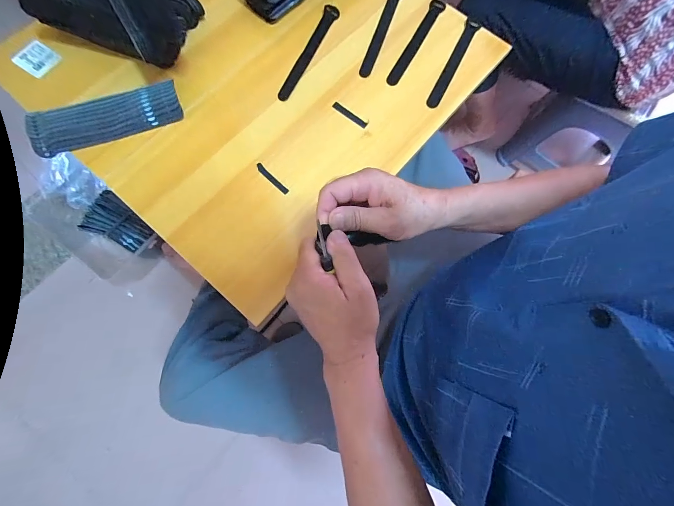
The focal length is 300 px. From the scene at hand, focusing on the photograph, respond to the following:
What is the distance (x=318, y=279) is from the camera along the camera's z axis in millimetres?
267

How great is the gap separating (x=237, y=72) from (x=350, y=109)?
18.7cm

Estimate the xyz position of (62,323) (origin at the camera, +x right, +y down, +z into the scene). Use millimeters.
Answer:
(-714, 182, 791)

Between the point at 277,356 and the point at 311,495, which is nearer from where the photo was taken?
the point at 277,356

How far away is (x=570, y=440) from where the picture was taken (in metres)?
0.159

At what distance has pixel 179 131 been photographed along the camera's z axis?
44.0 cm

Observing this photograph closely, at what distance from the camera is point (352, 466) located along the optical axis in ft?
0.843

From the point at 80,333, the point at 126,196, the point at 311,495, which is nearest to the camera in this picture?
the point at 126,196

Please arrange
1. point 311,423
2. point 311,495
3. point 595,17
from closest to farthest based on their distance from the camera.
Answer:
point 311,423, point 595,17, point 311,495

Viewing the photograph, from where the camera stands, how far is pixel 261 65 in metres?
0.484

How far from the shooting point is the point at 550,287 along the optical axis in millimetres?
236

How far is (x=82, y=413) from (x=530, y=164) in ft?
4.809

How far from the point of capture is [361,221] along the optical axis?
11.54 inches

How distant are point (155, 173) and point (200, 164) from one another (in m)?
0.061

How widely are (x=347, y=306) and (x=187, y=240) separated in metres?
0.252

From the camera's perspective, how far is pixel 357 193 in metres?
0.293

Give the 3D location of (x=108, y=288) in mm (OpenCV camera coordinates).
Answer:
(-642, 98, 852)

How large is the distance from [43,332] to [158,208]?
0.669 metres

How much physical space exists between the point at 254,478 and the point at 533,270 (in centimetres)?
106.9

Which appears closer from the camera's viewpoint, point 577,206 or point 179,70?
point 577,206

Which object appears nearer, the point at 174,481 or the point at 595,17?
the point at 595,17

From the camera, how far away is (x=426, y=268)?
1.470 feet

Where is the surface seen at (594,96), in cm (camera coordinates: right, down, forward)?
(57.9, -35.3, 68.2)
